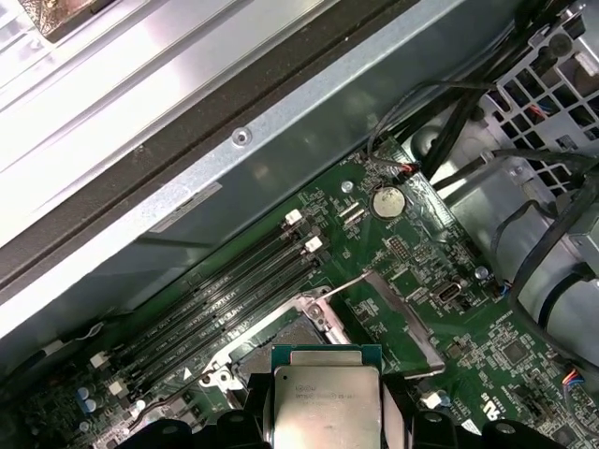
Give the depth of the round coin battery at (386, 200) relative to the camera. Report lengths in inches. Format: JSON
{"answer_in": 9.2}
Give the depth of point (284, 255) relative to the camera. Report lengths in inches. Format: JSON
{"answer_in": 9.3}
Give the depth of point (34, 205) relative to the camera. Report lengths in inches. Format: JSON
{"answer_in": 10.7}
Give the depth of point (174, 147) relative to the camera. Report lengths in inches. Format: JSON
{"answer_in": 3.6}
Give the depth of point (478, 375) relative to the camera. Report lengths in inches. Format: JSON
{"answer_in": 9.1}
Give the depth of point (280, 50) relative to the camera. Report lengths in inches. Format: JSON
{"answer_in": 3.6}
